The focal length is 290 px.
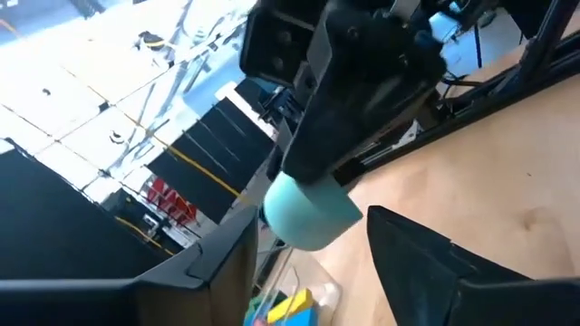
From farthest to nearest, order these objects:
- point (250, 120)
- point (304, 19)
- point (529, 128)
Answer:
point (250, 120), point (529, 128), point (304, 19)

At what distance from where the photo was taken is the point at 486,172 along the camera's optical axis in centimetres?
36.9

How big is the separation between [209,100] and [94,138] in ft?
4.883

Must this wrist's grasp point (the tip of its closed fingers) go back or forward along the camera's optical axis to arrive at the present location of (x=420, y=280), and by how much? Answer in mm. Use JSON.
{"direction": "back", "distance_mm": 40}

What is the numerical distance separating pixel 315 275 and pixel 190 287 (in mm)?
490

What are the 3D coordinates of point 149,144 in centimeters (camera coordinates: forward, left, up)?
(358.8, 175.6, 26.6)

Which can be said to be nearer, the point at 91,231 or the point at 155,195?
the point at 91,231

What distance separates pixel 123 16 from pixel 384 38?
13.984 ft

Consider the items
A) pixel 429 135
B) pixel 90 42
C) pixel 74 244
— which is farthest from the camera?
pixel 90 42

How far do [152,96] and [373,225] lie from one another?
4.167m

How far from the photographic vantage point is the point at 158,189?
335.4cm

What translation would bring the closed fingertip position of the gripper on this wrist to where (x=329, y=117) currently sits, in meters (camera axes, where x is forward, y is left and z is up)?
(0.012, -0.005, 0.039)

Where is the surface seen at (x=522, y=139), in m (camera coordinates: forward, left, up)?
(0.362, -0.287, 0.034)

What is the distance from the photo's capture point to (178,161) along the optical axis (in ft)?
12.005

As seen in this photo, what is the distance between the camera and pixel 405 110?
0.128 metres

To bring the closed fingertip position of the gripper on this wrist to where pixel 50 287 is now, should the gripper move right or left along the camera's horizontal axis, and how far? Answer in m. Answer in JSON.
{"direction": "left", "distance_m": 0.040}

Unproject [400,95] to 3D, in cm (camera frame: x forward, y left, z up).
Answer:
(13.0, -4.8, 3.1)

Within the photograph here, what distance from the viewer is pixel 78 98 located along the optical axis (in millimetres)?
3198

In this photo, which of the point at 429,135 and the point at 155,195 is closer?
the point at 429,135

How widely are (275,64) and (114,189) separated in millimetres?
3704

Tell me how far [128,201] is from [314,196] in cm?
334.5

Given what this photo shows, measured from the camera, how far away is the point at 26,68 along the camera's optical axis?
2.888m

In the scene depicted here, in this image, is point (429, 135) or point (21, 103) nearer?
point (429, 135)

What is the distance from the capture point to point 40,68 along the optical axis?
2.959m

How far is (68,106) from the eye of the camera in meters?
3.149

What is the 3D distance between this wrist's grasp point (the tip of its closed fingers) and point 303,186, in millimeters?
13

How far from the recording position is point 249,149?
13.970ft
